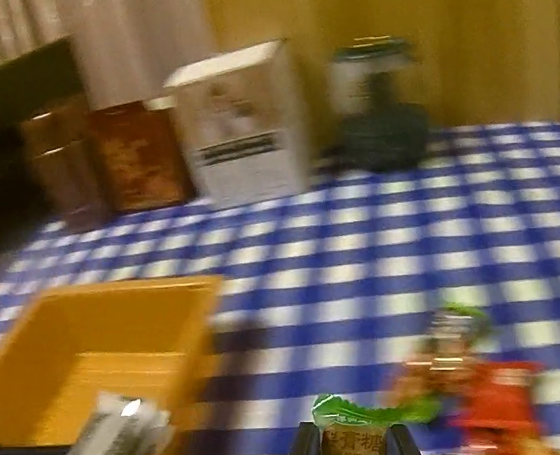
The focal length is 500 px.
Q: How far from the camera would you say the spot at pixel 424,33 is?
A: 67.6cm
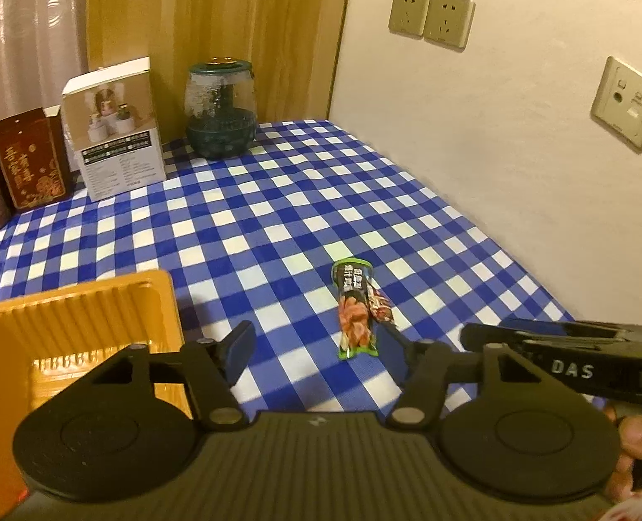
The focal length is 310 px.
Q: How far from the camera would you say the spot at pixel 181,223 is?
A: 37.5cm
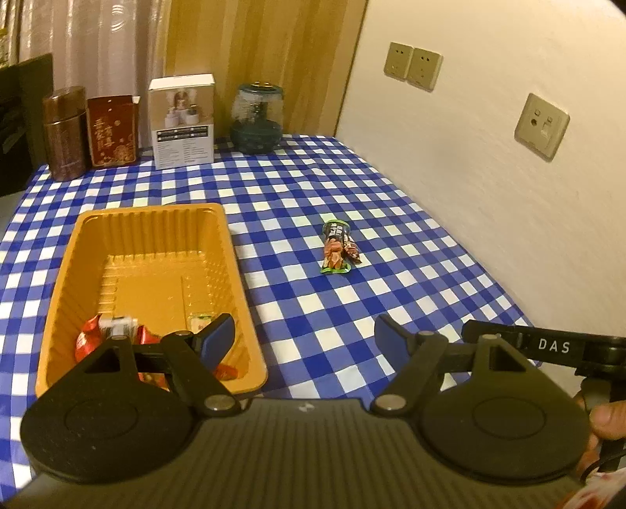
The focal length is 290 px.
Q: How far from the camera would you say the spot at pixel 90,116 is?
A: 44.0cm
